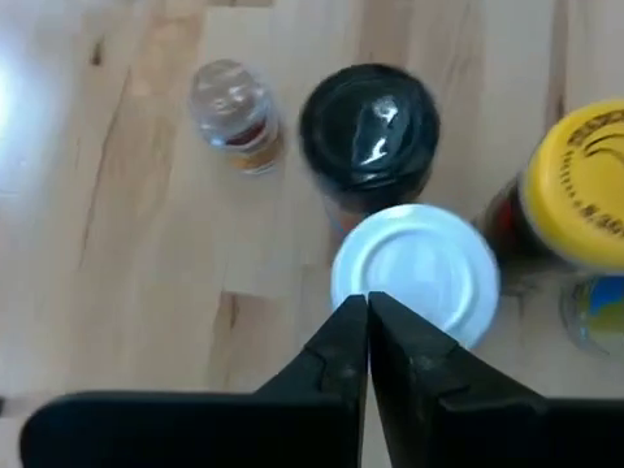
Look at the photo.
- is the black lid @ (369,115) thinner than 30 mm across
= No
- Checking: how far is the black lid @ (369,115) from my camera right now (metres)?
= 0.131
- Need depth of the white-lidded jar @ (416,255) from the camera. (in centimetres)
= 11.8
